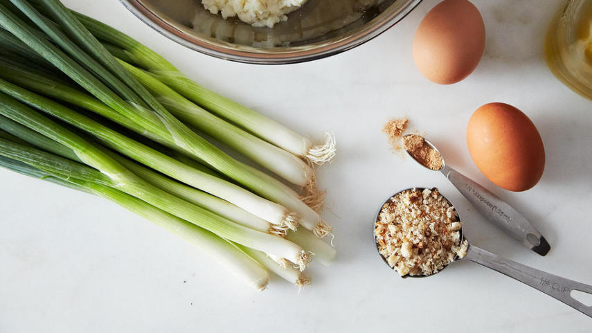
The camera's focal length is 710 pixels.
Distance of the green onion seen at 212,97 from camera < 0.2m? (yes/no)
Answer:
No
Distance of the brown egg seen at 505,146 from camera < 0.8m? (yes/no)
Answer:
Yes
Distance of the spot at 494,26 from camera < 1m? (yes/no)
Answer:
Yes
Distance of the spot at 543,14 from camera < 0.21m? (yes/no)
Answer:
No
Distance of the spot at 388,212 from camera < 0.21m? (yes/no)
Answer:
No
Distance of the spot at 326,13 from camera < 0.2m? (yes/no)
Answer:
No
